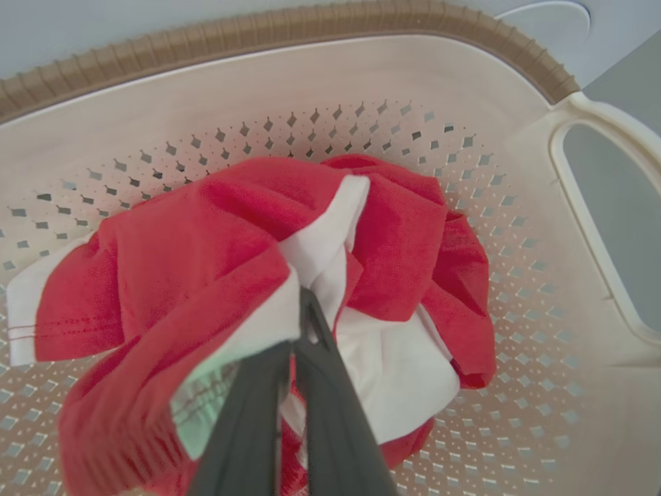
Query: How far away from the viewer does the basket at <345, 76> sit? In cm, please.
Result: 13.7
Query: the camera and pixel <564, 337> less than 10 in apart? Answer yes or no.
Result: Yes.
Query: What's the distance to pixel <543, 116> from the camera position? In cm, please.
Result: 13.0
